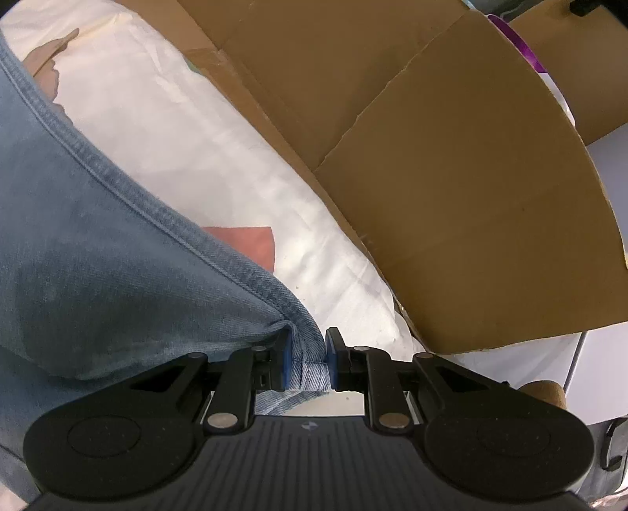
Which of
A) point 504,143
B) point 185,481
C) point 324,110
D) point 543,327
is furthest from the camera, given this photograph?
point 324,110

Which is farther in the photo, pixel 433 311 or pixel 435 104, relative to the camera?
pixel 433 311

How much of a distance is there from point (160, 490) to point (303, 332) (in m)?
0.101

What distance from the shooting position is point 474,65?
151 mm

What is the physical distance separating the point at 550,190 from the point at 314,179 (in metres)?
0.223

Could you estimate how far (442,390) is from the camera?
0.066m

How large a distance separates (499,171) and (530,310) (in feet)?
0.407

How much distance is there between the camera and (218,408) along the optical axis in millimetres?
61

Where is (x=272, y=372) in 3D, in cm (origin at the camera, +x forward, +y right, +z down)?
(9.3, -1.1, 3.2)

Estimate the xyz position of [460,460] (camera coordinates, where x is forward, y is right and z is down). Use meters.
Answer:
(0.042, 0.029, 0.035)

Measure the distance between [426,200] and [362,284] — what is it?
9.2 centimetres

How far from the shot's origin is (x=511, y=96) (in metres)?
0.144

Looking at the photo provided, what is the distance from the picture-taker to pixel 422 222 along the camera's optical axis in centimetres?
24.6

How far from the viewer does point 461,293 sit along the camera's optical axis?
0.249 metres

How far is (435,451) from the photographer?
0.150 ft

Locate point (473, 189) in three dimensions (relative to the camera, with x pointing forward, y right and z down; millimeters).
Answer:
(200, 132, -67)

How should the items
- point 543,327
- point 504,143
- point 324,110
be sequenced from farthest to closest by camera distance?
point 324,110 → point 543,327 → point 504,143

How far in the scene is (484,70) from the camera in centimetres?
14.8

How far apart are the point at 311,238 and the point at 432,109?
0.147m

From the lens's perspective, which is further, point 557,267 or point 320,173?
point 320,173

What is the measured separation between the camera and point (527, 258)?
19.0cm

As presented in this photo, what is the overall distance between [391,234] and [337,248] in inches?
2.41

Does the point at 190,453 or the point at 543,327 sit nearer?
the point at 190,453
